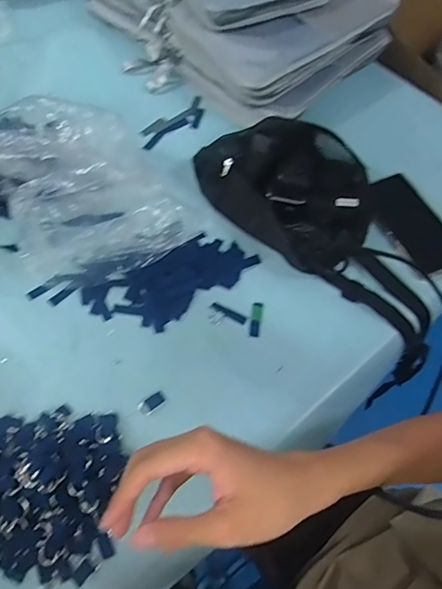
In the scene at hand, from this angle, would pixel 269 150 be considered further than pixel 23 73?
No

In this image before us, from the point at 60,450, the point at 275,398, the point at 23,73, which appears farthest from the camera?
the point at 23,73

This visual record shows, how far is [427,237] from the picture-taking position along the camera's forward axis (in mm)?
642

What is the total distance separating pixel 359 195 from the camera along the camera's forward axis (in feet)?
1.990

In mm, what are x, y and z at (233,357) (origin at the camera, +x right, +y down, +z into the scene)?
(14, 74, 552)

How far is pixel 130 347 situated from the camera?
21.85 inches

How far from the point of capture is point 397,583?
1.798 feet

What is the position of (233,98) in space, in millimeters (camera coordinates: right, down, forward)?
(20, -309, 725)

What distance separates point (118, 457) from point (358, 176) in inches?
17.93

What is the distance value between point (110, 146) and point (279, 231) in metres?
0.252

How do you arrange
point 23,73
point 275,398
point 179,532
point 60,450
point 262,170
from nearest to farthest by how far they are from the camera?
1. point 179,532
2. point 60,450
3. point 275,398
4. point 262,170
5. point 23,73

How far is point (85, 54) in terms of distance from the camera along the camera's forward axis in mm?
809

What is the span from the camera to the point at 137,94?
0.772 metres

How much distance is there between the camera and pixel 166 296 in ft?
1.928

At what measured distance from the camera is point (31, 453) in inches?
19.09

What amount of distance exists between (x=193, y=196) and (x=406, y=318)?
33.0cm

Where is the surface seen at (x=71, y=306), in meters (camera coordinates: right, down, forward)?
(-0.188, 0.015, 0.581)

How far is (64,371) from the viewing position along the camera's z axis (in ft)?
1.791

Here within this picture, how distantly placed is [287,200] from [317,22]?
35.3 centimetres

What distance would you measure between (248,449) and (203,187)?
0.412 m

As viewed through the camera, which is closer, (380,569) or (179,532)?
(179,532)

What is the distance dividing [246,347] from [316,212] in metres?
0.203
